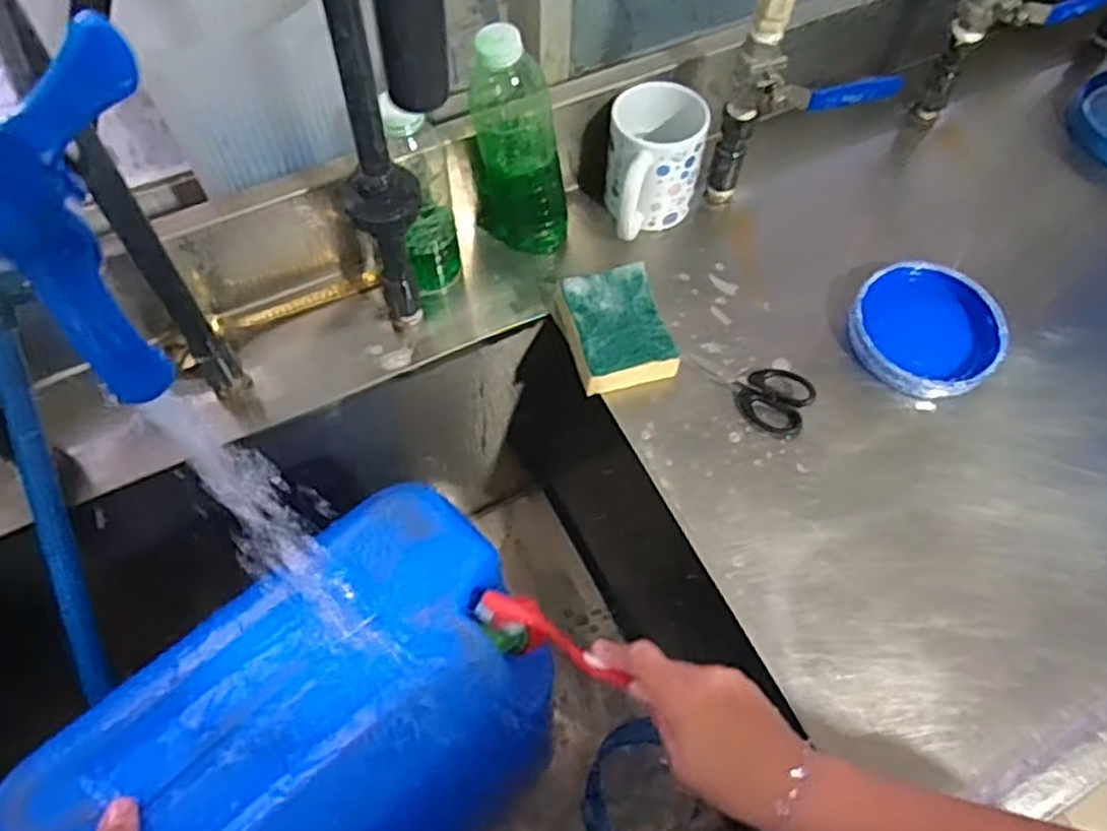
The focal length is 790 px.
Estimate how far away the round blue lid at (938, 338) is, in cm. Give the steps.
Endpoints: (847, 332), (1009, 332)
Physical size ≈ 13.3 cm
Size in the image = 1009 − 847 = 162 px
Distance from the camera = focal length × physical size / size in the image = 790 × 13.3 / 162 = 64.9 cm
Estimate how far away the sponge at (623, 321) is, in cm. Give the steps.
Endpoints: (591, 273), (638, 386)
Physical size ≈ 9.9 cm
Size in the image = √((638 − 591)² + (386 − 273)²) = 122 px
Distance from the camera = focal length × physical size / size in the image = 790 × 9.9 / 122 = 64.1 cm
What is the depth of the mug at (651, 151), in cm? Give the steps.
Endpoints: (643, 82), (631, 240)
Physical size ≈ 13.7 cm
Size in the image = √((643 − 631)² + (240 − 82)²) = 158 px
Distance from the camera = focal length × physical size / size in the image = 790 × 13.7 / 158 = 68.5 cm
